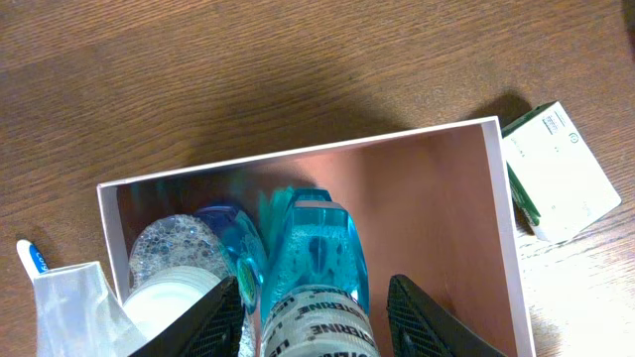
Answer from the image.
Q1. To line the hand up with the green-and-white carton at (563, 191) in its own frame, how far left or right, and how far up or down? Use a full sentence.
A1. The alignment correction needed for the green-and-white carton at (563, 191) in the gripper's own frame is 17.0cm right and 3.3cm down.

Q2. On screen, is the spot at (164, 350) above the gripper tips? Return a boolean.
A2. False.

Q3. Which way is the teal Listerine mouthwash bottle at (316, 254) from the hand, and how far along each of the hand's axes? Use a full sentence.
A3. I can touch the teal Listerine mouthwash bottle at (316, 254) with my fingertips by moving 0.0cm right, 0.8cm up and 0.8cm forward.

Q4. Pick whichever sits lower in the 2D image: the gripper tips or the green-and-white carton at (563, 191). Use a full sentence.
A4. The gripper tips are lower in the 2D image.

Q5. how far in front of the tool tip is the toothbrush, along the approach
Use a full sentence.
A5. The toothbrush lies ahead of the gripper tips, along the gripper axis, by 10.9cm.

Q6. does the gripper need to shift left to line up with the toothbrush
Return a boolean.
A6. true

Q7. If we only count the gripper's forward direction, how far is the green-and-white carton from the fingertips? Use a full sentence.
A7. The fingertips would draw even with the green-and-white carton after a forward move of 12.4cm.

